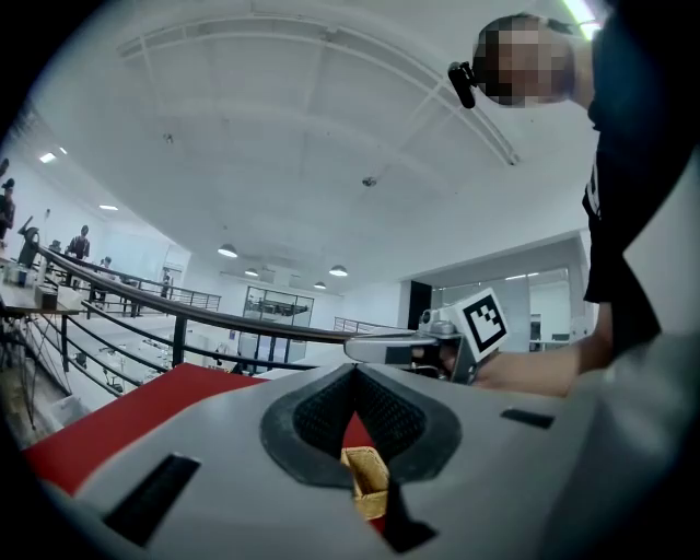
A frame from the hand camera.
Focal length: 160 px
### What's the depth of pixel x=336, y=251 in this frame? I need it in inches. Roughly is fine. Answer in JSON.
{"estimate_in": 246}

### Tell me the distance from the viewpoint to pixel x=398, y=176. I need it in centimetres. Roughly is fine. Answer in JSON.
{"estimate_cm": 279}

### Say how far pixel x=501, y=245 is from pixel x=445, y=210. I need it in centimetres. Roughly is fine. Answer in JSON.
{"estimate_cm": 139}

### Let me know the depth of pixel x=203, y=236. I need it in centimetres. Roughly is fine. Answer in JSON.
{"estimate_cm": 479}

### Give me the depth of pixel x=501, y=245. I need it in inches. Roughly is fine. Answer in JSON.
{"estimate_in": 72}

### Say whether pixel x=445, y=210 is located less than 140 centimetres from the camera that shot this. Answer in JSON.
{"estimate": false}

